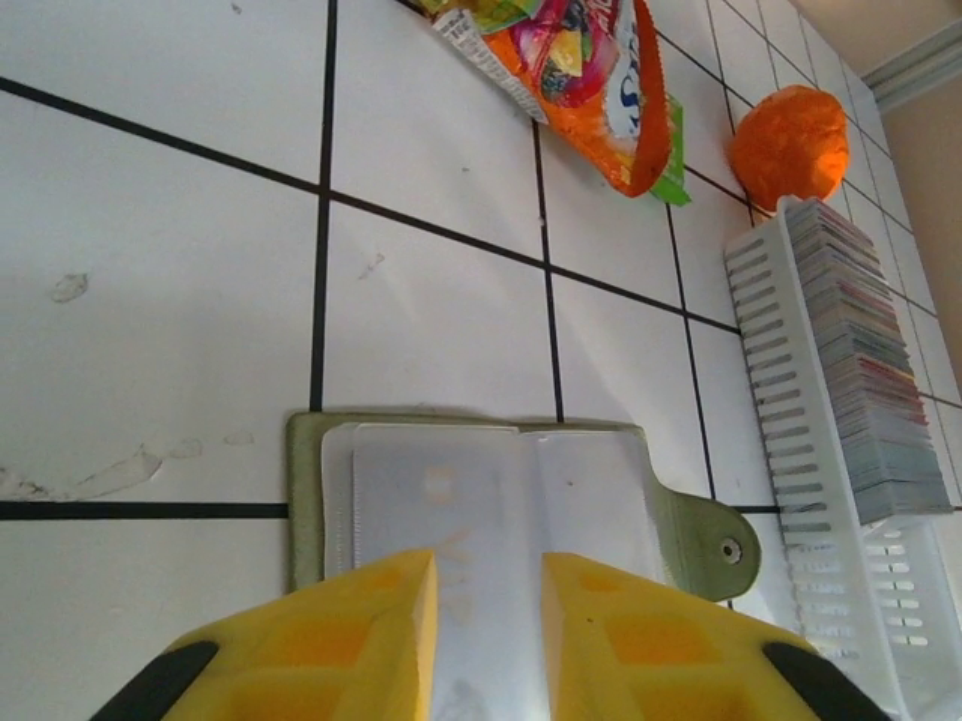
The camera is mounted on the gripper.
the slotted white tray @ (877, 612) side-to-side offset from the jaws (inches; positive means left) = -7
Image up/down needed from the gripper's centerline for the slotted white tray = down
range to the slotted white tray (inches) = 10
